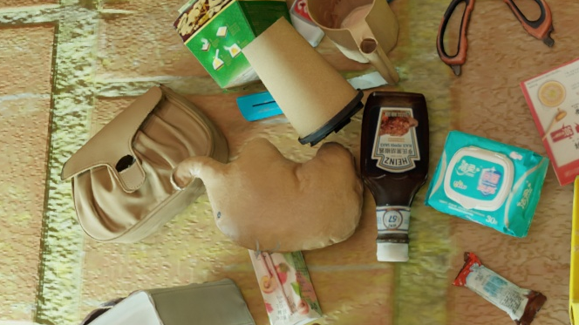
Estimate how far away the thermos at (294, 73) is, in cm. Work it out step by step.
Edge pixels: (261, 33), (340, 128)
Real span parallel to the image plane ≈ 14.0 cm
Span in the image = √((340 − 261)² + (128 − 33)²) = 124 px
Focal length ≈ 800 px
Depth = focal length × real span / span in the image = 800 × 14.0 / 124 = 90.3 cm
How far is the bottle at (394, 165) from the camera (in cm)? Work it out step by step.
Edge pixels: (393, 91), (393, 262)
Real span parallel to the image plane ≈ 19.7 cm
Span in the image = 262 − 91 = 171 px
Depth = focal length × real span / span in the image = 800 × 19.7 / 171 = 92.2 cm
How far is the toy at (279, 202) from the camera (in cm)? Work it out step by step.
Edge pixels: (173, 185), (363, 185)
Real span parallel to the image plane ≈ 21.9 cm
Span in the image = 363 − 173 = 190 px
Depth = focal length × real span / span in the image = 800 × 21.9 / 190 = 92.2 cm
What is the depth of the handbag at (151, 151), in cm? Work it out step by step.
Edge pixels: (80, 226), (209, 117)
Real span parallel to the image plane ≈ 21.0 cm
Span in the image = √((209 − 80)² + (226 − 117)²) = 169 px
Depth = focal length × real span / span in the image = 800 × 21.0 / 169 = 99.4 cm
